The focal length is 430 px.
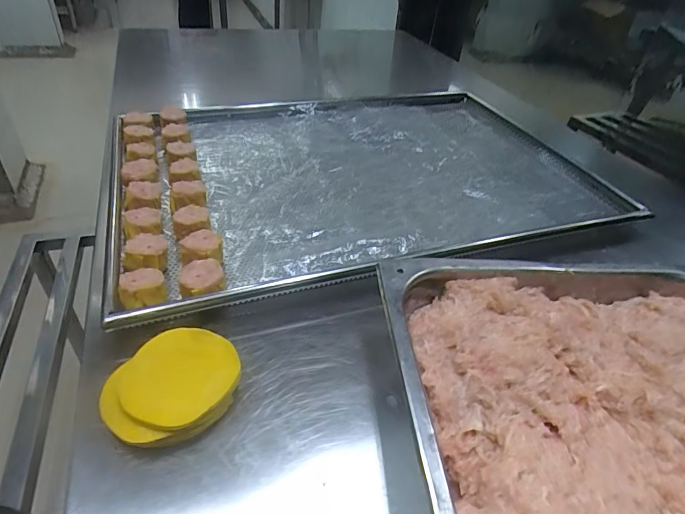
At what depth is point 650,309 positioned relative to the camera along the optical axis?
36.4cm

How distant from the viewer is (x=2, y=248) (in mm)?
1693

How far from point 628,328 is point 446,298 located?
146mm

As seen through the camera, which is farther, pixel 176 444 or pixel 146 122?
pixel 146 122

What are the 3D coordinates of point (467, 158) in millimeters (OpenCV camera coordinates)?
(194, -153, 665)

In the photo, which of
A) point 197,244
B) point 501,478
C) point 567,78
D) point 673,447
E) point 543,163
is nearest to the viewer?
point 501,478

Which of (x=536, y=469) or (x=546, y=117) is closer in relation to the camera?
(x=536, y=469)

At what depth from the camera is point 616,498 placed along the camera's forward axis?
250mm

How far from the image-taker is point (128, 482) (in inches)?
10.72

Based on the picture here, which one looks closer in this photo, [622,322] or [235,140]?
[622,322]

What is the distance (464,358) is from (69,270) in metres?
0.964

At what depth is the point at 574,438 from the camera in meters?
0.275

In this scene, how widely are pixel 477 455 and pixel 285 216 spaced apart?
336 mm

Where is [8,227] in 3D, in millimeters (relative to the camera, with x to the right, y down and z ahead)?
(-1282, -113, 1646)

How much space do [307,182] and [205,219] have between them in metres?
0.169

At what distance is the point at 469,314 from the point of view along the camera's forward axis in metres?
0.325

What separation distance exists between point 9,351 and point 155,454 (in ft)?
3.327

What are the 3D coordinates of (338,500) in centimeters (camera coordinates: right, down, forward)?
(-0.3, 15.9, 28.1)

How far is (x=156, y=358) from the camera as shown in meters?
0.317

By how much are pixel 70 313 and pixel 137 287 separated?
830 millimetres

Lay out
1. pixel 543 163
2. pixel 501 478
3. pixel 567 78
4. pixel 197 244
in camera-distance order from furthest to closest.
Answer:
pixel 567 78 → pixel 543 163 → pixel 197 244 → pixel 501 478

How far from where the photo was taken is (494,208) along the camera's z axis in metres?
0.553

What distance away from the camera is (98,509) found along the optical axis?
0.259 metres
